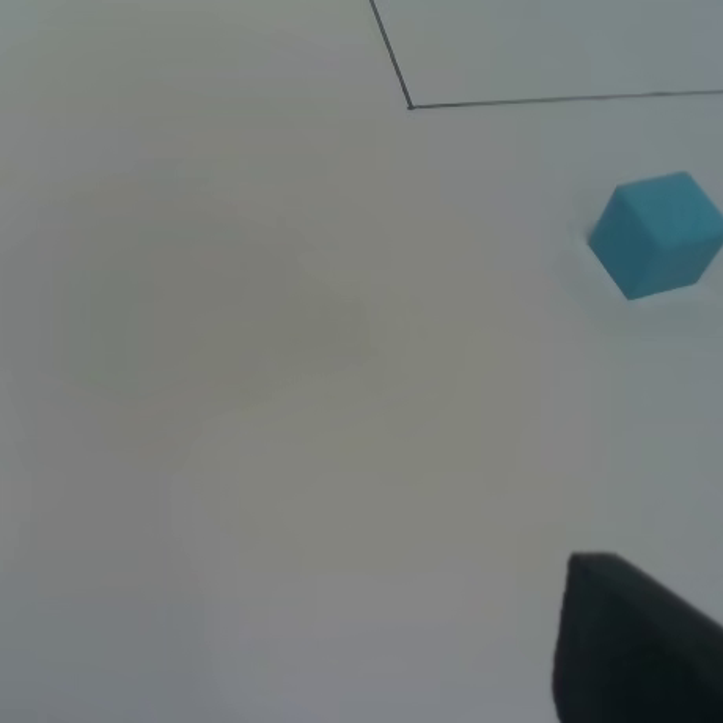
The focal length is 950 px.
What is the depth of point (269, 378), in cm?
41.3
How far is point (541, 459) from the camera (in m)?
0.397
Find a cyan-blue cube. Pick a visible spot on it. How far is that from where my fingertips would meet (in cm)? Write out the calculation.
Where the fingertips would meet: pixel (273, 583), depth: about 12.4 cm
Cyan-blue cube: pixel (659, 234), depth: about 43.6 cm
Ahead = object depth - fingertip depth = 43.6 - 12.4 = 31.2 cm
Right of the fingertips: about 18.3 cm
Down from the fingertips: about -8.3 cm
Distance = sqrt(ahead^2 + right^2 + down^2) = sqrt(31.2^2 + 18.3^2 + (-8.3)^2) = 37.1 cm
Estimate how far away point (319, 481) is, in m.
0.382
